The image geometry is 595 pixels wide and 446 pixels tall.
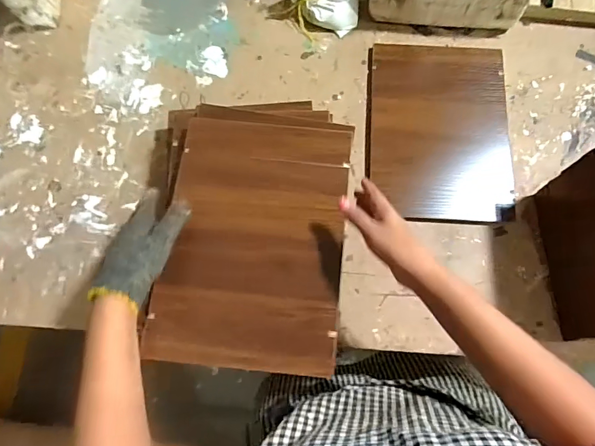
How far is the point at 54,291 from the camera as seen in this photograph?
2.089ft

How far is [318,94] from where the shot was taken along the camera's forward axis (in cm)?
70.8

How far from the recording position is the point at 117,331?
426 millimetres

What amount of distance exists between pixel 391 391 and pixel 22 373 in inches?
59.87

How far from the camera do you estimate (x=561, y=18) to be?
72.1 centimetres

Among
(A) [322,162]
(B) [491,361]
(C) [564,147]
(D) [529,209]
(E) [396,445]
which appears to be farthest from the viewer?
(C) [564,147]

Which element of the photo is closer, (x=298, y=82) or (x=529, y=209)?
(x=529, y=209)

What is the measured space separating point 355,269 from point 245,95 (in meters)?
0.363

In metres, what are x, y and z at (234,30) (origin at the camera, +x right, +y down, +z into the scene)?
(-0.116, -0.363, 0.743)

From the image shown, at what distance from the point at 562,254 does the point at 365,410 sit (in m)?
0.394

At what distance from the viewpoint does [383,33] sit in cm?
73.9

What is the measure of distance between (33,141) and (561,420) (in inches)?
32.98

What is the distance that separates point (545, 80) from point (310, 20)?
456 millimetres

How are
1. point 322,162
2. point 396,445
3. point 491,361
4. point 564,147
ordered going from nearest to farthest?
point 396,445
point 491,361
point 322,162
point 564,147

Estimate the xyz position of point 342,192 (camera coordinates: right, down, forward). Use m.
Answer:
(0.063, -0.043, 0.537)

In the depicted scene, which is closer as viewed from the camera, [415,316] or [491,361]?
[491,361]

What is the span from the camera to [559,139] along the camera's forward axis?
2.240ft

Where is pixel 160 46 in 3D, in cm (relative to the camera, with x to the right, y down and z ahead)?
(-25.3, -32.9, 74.2)

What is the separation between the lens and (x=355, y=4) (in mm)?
724

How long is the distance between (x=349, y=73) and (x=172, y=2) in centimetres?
37.0

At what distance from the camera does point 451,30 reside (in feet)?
2.454

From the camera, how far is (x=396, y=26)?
29.38 inches

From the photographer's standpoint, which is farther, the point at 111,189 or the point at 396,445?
the point at 111,189
